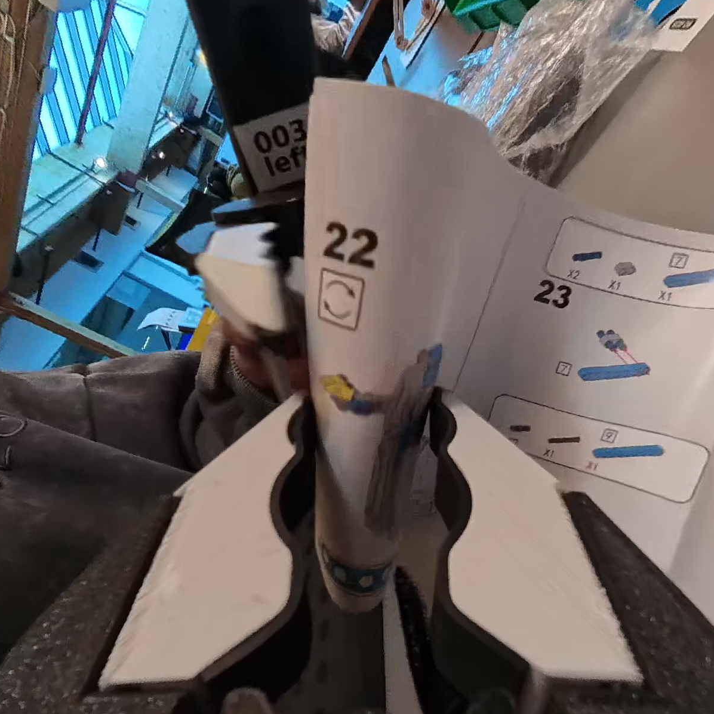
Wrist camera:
1. I'm checking: pixel (425, 189) further than 5cm from the camera?
yep
2. Which of pixel (33, 8) and pixel (565, 474) is the camera farther from? Reply in plain English.
Pixel (33, 8) is the more distant one.
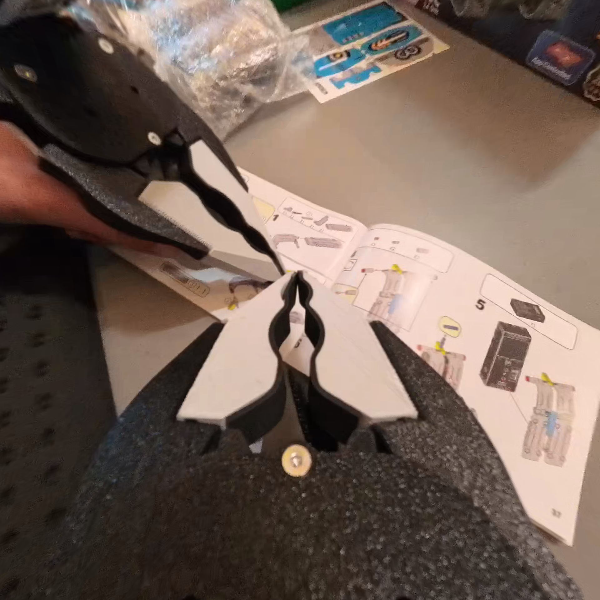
3. I'm checking: pixel (406, 226) further than 47cm from the camera?
nope
4. Which of pixel (231, 80) and pixel (402, 478) is the camera farther from? Reply in plain English.
Pixel (231, 80) is the more distant one.
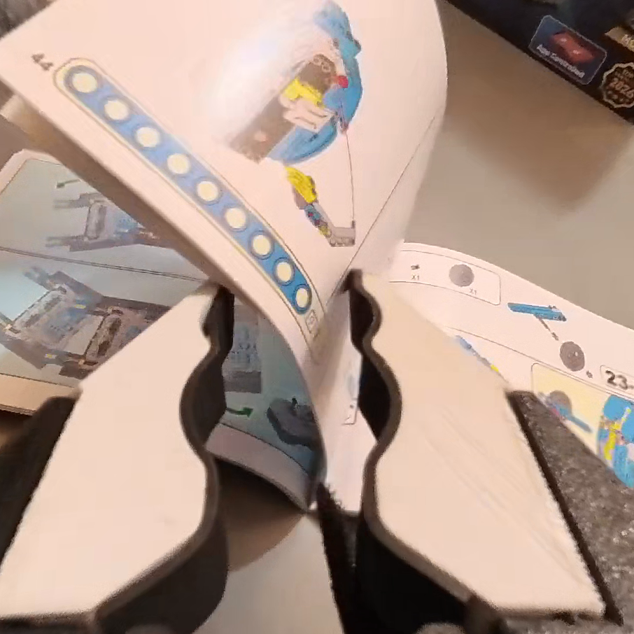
5. I'm checking: pixel (433, 235) further than 47cm from the camera?
nope
6. Which of pixel (180, 502) and pixel (174, 152) is the camera farther from? Reply in plain English.
Pixel (174, 152) is the more distant one.
